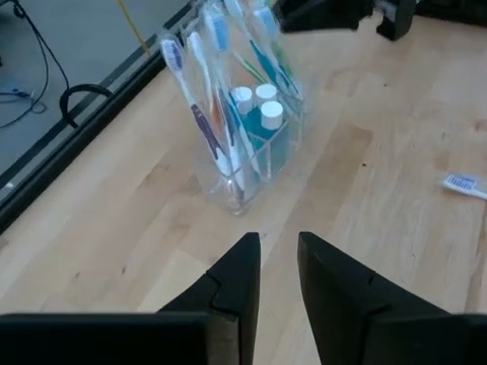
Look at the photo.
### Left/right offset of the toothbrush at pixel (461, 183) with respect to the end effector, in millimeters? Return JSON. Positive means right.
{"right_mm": 229}

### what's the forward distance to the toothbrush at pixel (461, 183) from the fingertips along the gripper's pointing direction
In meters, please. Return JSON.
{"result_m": 0.248}

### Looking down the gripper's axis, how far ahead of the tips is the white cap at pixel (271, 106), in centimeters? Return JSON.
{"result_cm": 24.5}

